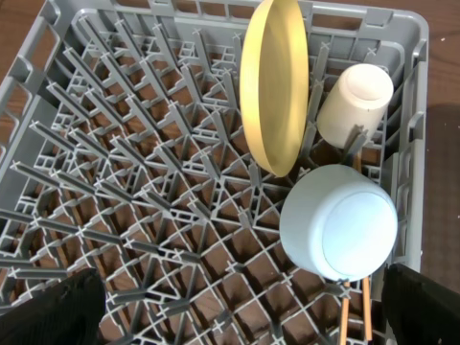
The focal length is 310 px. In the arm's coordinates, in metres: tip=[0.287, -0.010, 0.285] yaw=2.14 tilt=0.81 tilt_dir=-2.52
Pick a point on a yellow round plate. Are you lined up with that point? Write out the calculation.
Yellow round plate: pixel (273, 82)
Where the gripper would land if it went straight down: (251, 285)
Gap right in the image ≈ 0.029 m
Gap up in the image ≈ 0.210 m
Image right, in the arm's axes = (cos(yaw), sin(yaw)) = (cos(2.14), sin(2.14)) = (-0.539, 0.842)
Image up, in the arm's axes = (-sin(yaw), cos(yaw)) = (-0.842, -0.539)
Move = gap right * image right + gap up * image up = 0.029 * (-0.539, 0.842) + 0.210 * (-0.842, -0.539) = (-0.192, -0.089) m
Target = tip + move = (0.287, -0.010) + (-0.192, -0.089) = (0.095, -0.099) m
Length of the move = sqrt((-0.192)^2 + (-0.089)^2) = 0.212 m
Lined up (within 0.02 m)? 0.212 >= 0.02, so no
